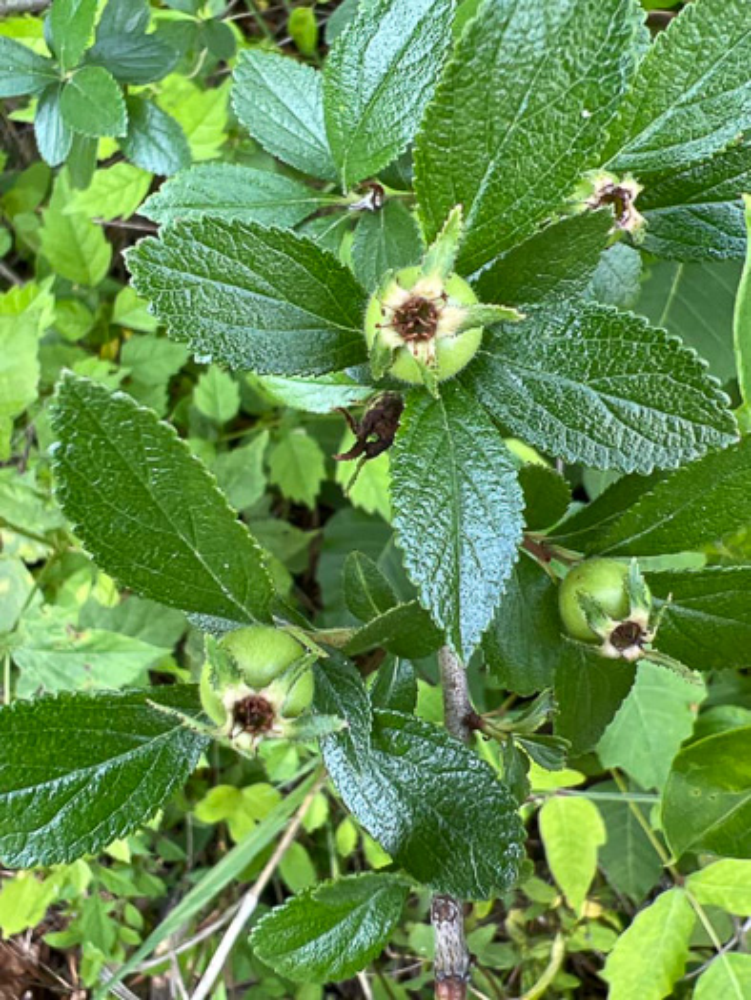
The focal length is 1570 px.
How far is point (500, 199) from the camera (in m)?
0.171
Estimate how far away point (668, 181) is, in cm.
19.9
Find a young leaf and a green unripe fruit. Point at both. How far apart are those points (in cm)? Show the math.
Young leaf: pixel (456, 511), depth ≈ 17.0 cm
Green unripe fruit: pixel (422, 326), depth ≈ 16.3 cm
Difference in the image plane ≈ 2.0 cm
Depth difference = 17.0 − 16.3 = 0.7 cm
Straight-line distance = √(difference in the image plane² + depth difference²) = √(2.0² + 0.7²) = 2.1 cm
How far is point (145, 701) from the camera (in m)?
0.184
